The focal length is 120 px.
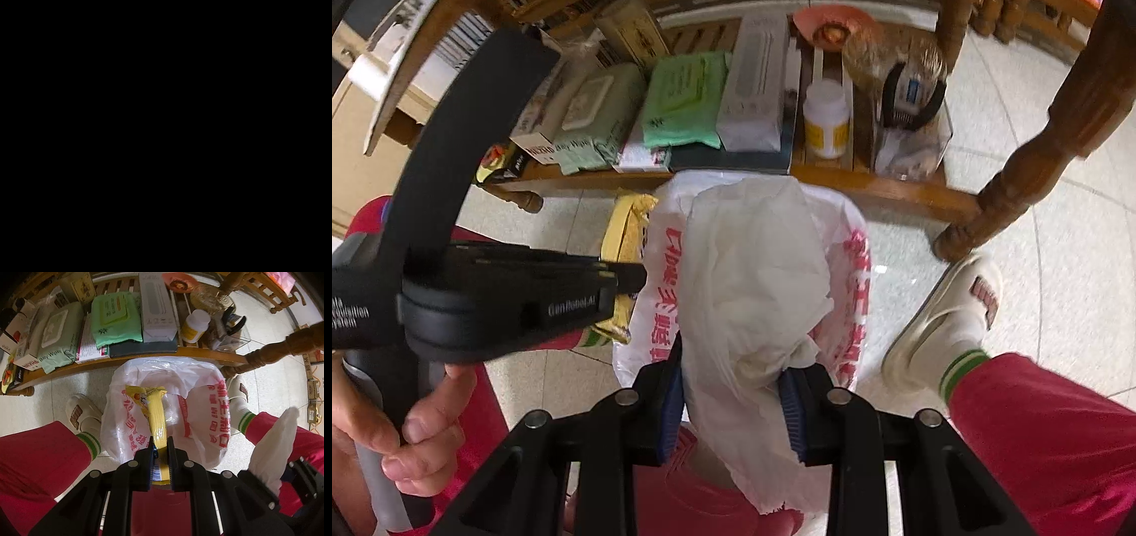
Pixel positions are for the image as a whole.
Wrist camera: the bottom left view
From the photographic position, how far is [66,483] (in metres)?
0.143

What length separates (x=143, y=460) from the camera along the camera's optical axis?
86 millimetres

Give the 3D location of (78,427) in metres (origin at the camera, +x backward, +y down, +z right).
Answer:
(-0.324, 0.061, -0.259)

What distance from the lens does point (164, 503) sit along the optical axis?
27.3cm

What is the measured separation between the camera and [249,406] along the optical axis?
0.504 meters

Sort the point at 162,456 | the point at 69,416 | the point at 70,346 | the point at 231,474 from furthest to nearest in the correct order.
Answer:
1. the point at 69,416
2. the point at 70,346
3. the point at 162,456
4. the point at 231,474

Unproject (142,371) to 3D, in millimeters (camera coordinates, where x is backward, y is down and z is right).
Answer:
(-213, -66, -34)

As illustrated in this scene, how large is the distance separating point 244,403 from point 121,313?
1.520 ft

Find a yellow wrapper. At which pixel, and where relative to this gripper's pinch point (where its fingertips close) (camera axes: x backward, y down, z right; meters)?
[156, 418], offset (0.030, -0.027, -0.003)

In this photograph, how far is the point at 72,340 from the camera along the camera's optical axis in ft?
0.629

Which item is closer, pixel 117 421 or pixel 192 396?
pixel 117 421

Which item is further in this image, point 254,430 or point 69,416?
point 69,416

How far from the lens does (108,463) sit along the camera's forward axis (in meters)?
0.428

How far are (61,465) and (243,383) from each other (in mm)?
613

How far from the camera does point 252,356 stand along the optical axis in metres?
0.272

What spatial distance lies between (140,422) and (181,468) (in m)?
0.268

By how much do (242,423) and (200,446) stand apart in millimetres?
180

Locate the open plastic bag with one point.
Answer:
(202,402)

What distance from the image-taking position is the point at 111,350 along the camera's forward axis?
23.4cm
